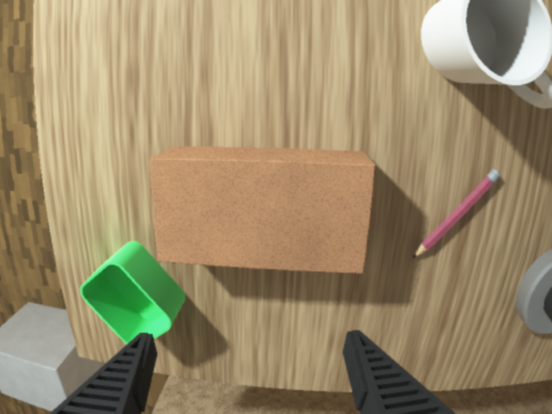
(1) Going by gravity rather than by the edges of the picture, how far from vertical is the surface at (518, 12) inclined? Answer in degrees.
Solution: 0
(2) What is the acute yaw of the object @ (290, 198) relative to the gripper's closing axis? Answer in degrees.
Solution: 1
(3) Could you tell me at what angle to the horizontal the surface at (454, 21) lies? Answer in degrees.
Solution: 90
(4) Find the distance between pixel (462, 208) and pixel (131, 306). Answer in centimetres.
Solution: 31.3
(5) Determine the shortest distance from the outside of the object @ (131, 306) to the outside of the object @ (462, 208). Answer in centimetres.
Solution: 20.5
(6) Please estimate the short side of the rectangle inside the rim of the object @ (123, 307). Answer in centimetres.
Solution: 5.5
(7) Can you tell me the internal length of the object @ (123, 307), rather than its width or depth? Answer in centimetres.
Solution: 7.3
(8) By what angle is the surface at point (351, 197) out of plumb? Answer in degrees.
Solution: 90
